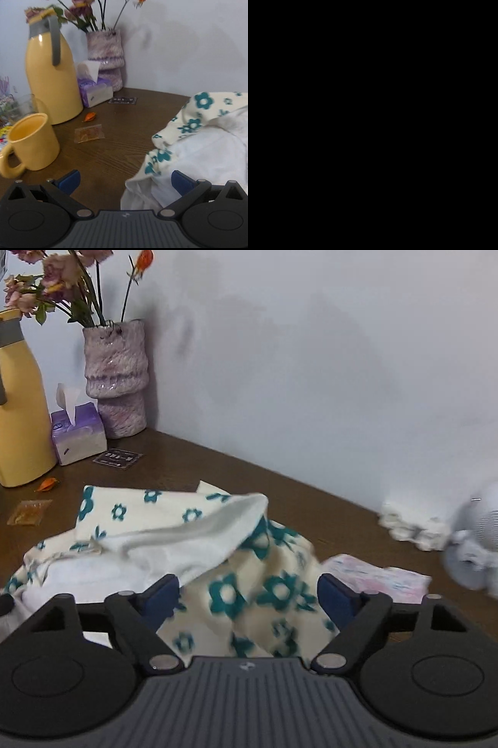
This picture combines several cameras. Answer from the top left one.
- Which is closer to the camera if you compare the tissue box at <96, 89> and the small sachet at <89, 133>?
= small sachet
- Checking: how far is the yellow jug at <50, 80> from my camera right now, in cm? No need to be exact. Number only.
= 30
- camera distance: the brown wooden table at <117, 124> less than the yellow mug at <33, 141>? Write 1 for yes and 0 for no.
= 0
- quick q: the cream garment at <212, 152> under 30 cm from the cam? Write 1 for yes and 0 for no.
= 1
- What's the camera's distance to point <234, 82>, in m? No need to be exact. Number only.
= 0.37
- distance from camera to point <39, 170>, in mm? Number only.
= 219
